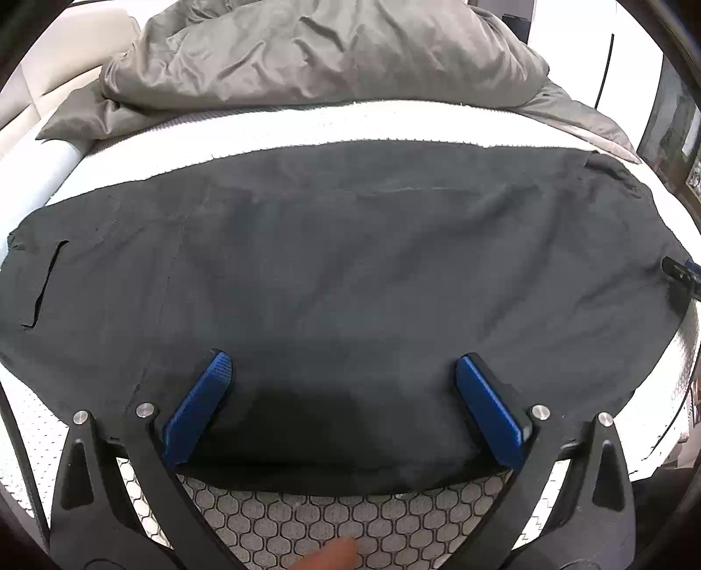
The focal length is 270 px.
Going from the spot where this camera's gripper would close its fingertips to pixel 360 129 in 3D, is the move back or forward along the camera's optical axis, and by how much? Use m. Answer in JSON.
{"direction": "forward", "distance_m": 0.231}

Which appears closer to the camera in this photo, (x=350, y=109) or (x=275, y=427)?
(x=275, y=427)

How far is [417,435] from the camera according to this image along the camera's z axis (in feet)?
0.314

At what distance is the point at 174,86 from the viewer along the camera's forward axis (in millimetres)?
336

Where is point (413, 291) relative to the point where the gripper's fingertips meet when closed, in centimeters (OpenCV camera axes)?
(3.4, -2.8, 0.1)

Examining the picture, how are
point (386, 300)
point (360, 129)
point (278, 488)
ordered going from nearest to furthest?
point (278, 488), point (386, 300), point (360, 129)

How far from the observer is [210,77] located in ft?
1.137

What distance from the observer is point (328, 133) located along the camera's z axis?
350 millimetres

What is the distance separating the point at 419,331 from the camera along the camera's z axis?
12.0 cm

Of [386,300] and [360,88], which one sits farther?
[360,88]

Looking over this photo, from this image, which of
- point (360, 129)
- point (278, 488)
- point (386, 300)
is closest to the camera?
point (278, 488)

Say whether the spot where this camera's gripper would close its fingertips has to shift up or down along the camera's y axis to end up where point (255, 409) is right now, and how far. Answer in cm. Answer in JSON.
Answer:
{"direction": "down", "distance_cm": 2.3}

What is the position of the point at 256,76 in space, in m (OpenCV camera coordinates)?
(-0.164, -0.362, 0.366)

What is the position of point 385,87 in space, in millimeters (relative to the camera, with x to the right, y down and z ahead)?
(70, -343, 393)

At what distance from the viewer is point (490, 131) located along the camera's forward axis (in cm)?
38.5

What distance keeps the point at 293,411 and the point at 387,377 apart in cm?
4.3

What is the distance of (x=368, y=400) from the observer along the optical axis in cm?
10.5

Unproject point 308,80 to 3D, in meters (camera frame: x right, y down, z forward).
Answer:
(-0.068, -0.353, 0.385)

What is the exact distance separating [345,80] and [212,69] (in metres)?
0.253

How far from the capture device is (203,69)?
333 millimetres

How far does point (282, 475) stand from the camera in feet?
0.288

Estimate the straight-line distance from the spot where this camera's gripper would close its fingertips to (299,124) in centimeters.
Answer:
38.2

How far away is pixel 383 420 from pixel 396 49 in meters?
0.517

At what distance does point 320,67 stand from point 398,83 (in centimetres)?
14.2

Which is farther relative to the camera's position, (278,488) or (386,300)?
(386,300)

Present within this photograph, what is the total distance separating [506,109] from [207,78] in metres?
0.610

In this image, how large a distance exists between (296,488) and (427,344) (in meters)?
0.087
